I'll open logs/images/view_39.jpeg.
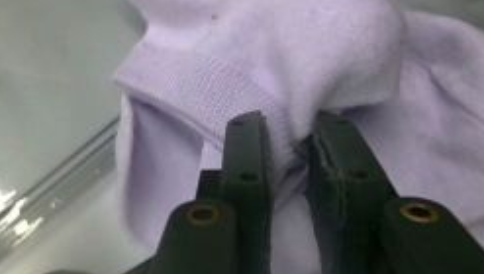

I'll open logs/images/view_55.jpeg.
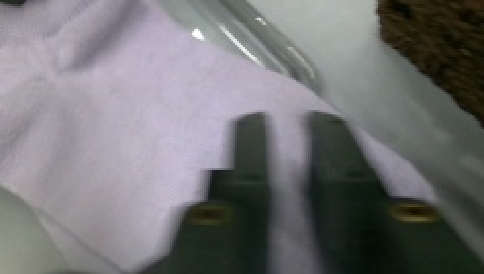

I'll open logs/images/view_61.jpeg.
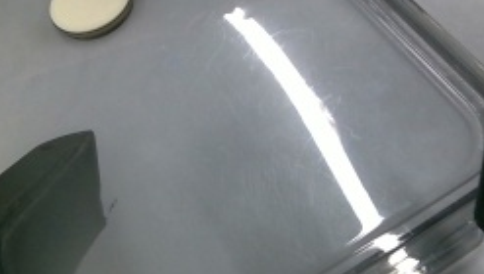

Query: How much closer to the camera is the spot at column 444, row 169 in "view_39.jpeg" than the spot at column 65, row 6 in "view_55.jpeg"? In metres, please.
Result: 0.049 metres
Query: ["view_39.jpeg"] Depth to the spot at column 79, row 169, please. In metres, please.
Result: 0.152 metres
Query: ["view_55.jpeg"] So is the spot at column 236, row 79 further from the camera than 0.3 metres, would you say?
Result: no
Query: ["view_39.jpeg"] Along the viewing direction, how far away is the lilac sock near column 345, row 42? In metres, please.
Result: 0.092 metres
